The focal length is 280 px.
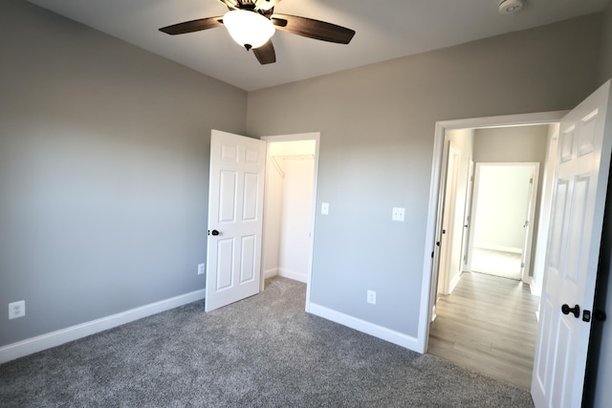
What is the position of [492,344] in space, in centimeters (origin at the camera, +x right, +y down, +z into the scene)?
(179, 135, 272)

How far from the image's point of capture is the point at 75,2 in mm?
2010

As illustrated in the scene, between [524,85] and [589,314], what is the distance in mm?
1560

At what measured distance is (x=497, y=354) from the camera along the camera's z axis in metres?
2.56

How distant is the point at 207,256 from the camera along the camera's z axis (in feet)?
10.4

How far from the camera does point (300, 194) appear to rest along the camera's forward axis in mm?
4223

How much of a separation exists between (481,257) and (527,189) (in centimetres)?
233

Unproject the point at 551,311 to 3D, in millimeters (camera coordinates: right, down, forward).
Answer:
(1529, 668, 1771)

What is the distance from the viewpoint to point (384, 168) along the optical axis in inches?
105

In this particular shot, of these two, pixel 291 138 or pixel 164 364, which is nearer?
pixel 164 364

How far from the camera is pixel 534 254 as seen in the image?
4.66 meters

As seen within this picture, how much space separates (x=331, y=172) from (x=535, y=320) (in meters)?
2.93

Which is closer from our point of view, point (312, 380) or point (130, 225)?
point (312, 380)

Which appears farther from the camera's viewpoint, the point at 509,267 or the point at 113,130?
the point at 509,267

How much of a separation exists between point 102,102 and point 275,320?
259 cm

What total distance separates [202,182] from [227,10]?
1837 millimetres

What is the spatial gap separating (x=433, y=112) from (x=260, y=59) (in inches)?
58.5

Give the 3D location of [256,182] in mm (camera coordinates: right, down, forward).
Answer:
(-605, -259, 3490)

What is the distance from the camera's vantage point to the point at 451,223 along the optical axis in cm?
378

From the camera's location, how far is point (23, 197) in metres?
2.09

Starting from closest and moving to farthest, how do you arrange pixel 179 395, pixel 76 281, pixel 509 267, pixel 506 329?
pixel 179 395 < pixel 76 281 < pixel 506 329 < pixel 509 267

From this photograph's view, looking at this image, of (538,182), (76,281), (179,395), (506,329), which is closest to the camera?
(179,395)

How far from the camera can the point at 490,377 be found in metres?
2.20
